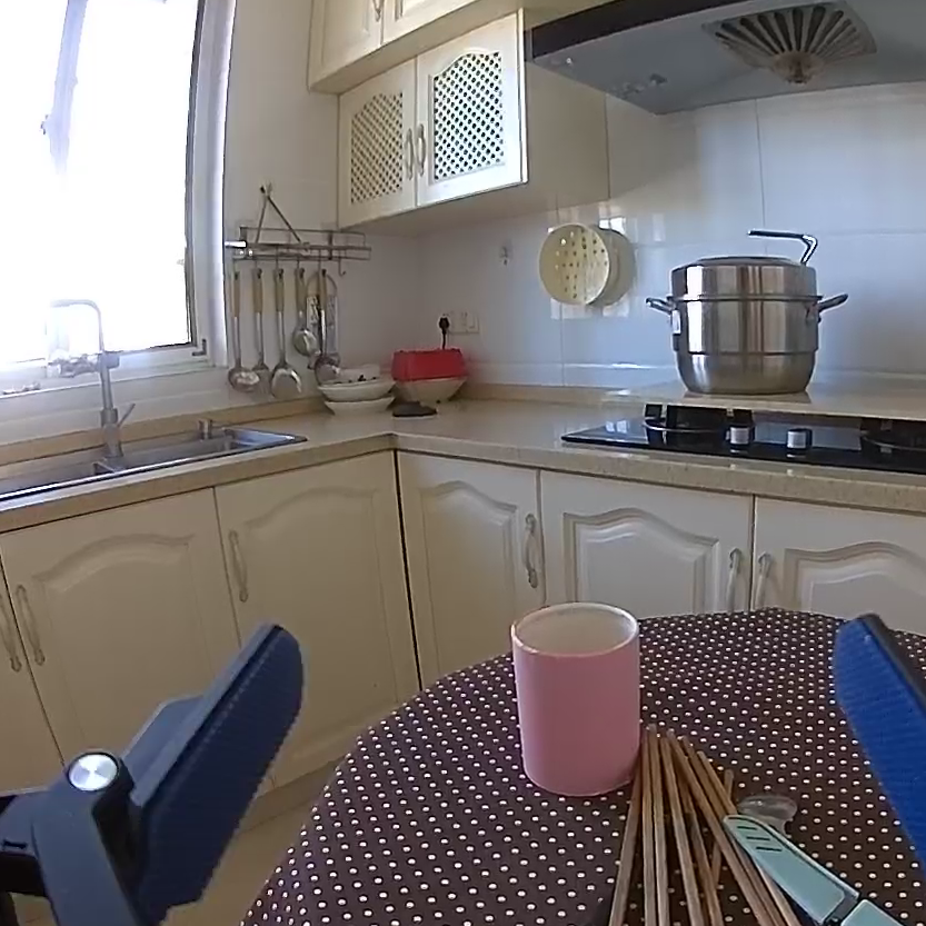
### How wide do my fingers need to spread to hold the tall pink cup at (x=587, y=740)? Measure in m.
Approx. 0.078 m

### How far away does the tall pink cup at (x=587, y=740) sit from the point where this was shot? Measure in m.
Approx. 0.397 m

